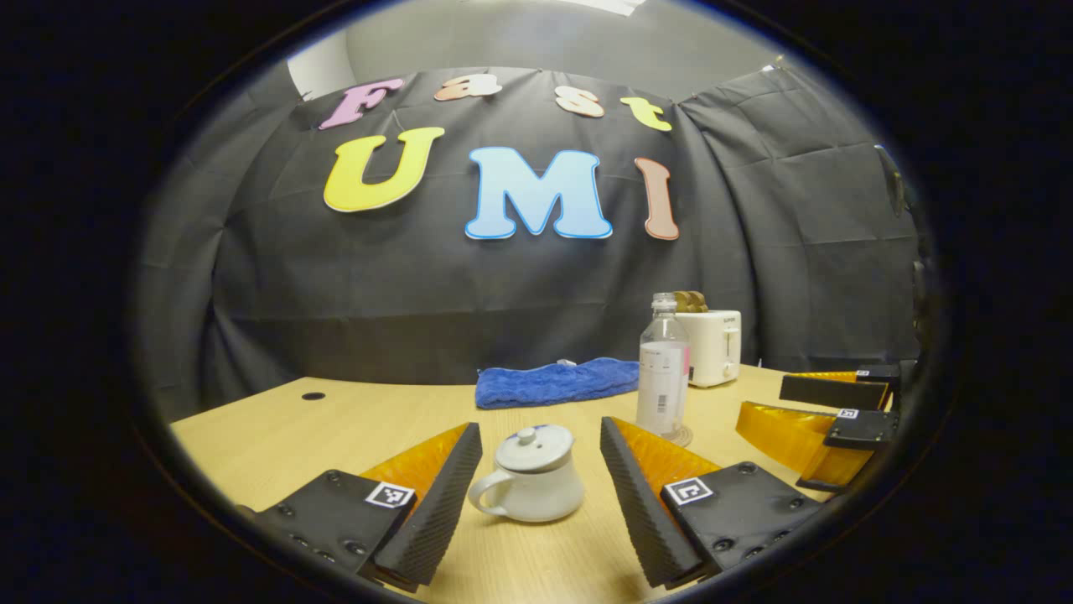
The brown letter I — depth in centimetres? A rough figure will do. Approximately 73 centimetres.
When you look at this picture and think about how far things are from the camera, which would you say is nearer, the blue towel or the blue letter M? Going with the blue towel.
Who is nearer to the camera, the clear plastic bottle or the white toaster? Looks like the clear plastic bottle.
